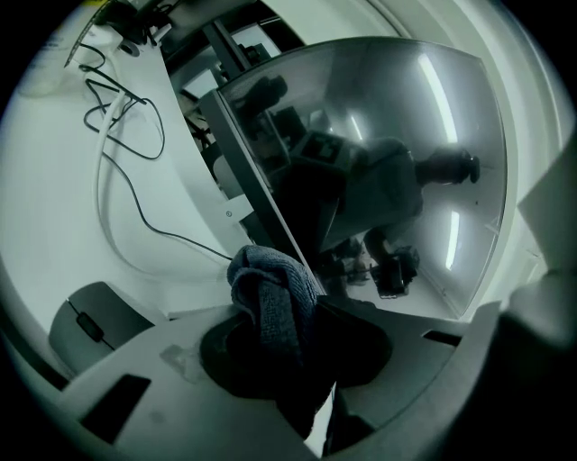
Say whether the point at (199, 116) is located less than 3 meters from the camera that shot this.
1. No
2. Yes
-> 2. Yes
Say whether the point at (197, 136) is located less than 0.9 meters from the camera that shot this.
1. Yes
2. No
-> 2. No
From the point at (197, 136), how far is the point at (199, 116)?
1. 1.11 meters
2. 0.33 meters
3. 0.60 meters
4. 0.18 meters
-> 2. 0.33 meters
